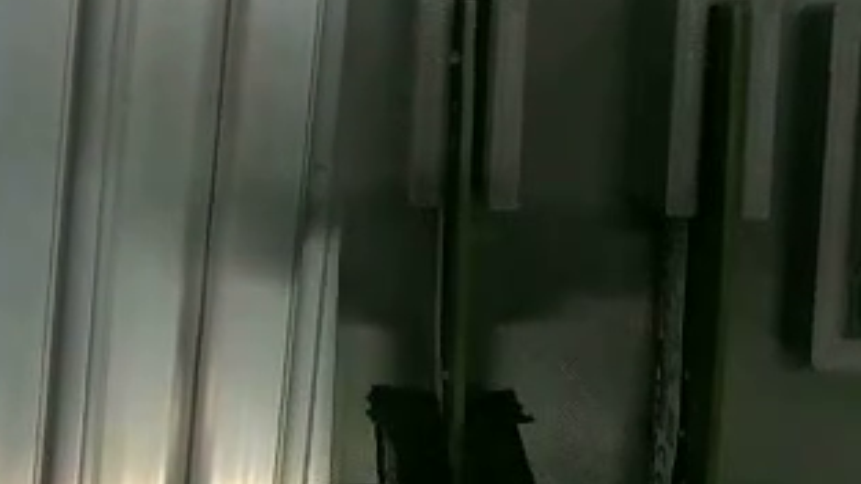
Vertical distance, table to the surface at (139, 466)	0.000 m
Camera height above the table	0.180 m
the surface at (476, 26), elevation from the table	0.028 m
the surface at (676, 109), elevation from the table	0.028 m
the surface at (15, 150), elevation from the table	0.000 m
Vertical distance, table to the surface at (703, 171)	0.027 m
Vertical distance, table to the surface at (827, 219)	0.018 m
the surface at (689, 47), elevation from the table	0.029 m
